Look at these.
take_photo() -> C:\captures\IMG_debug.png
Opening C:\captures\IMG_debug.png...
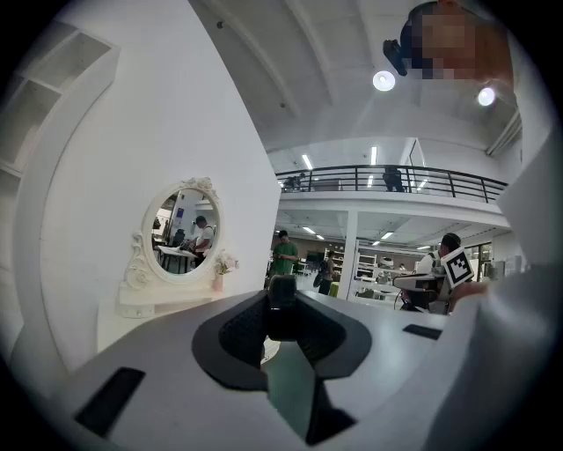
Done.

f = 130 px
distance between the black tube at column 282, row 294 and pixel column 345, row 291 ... 124 inches
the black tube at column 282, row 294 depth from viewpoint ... 4 inches
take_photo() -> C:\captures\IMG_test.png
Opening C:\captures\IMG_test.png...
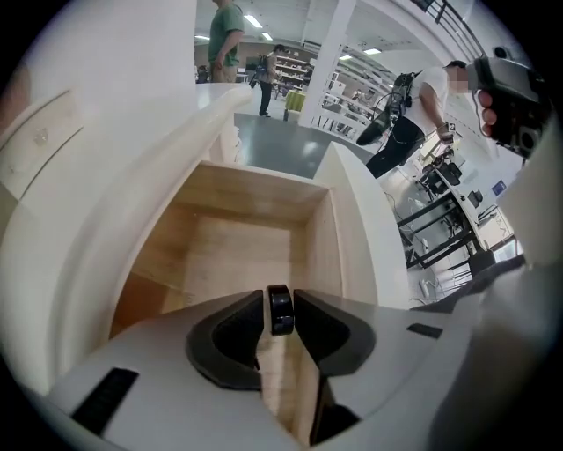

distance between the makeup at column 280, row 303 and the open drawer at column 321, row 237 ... 3 inches
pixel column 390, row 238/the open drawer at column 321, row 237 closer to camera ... pixel column 390, row 238
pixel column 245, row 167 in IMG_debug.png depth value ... 45 inches
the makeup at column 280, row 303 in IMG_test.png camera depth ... 4 inches
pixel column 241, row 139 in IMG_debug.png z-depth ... 41 inches
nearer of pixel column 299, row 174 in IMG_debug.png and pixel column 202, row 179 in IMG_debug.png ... pixel column 202, row 179 in IMG_debug.png
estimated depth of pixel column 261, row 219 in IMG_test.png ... 7 inches
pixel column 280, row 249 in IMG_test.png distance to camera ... 6 inches
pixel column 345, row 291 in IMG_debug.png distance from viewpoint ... 100 inches
